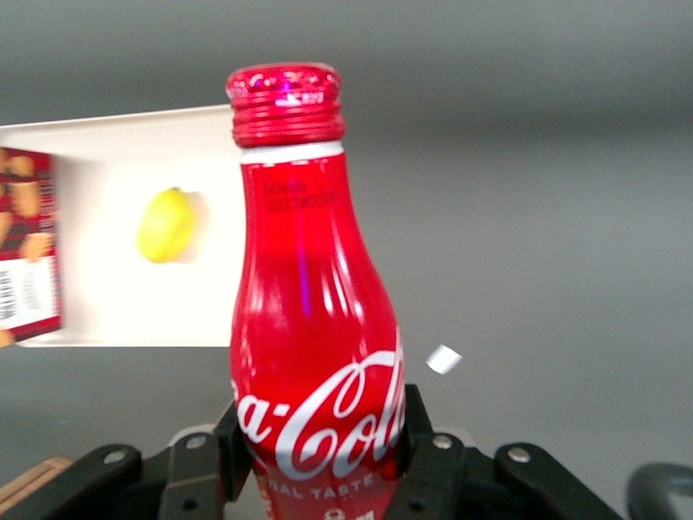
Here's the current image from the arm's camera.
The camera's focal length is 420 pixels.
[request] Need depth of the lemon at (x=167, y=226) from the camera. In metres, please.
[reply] 0.422 metres
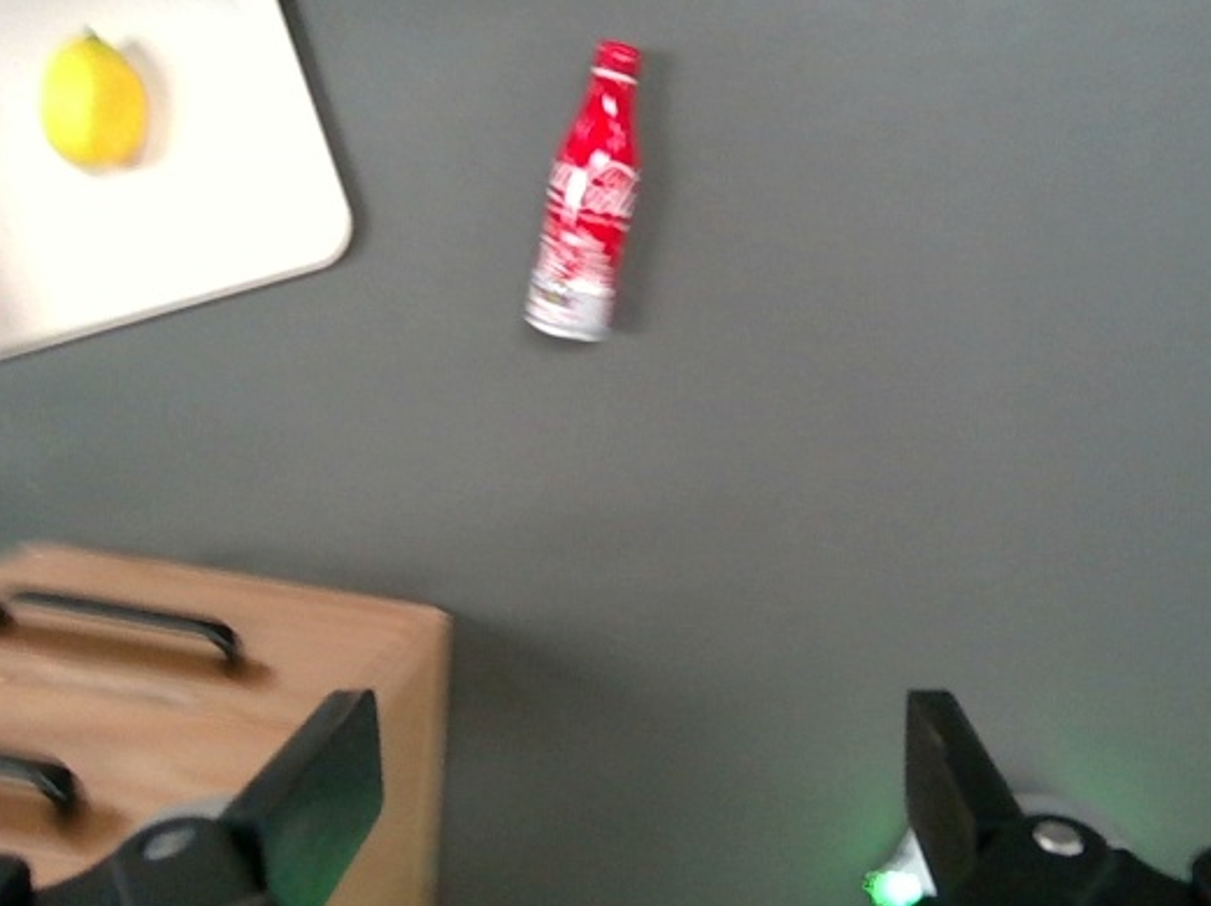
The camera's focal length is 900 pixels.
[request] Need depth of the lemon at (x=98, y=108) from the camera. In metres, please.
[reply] 0.566 metres
